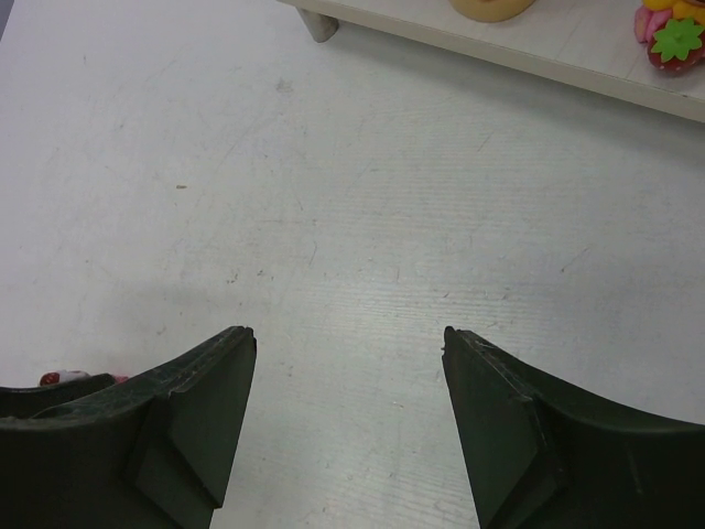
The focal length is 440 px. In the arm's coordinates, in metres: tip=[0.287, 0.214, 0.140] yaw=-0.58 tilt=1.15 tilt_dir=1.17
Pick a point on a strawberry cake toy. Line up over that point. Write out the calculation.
Strawberry cake toy: at (669, 24)
Spot straight below the gripper: (427, 342)
Gap right in the image ≈ 0.127 m
Gap up in the image ≈ 0.124 m
Image right, in the arm's axes = (cos(yaw), sin(yaw)) = (cos(-0.58), sin(-0.58)) = (0.836, -0.548)
Image up, in the arm's axes = (-sin(yaw), cos(yaw)) = (0.548, 0.836)
Move = gap right × image right + gap up × image up = 0.127 × (0.836, -0.548) + 0.124 × (0.548, 0.836) = (0.174, 0.034) m
Goal = tip + move = (0.287, 0.214) + (0.174, 0.034) = (0.461, 0.248) m
Distance to move = √(0.174² + 0.034²) = 0.177 m
Lined up already (within 0.02 m)? 0.177 ≥ 0.02, so no
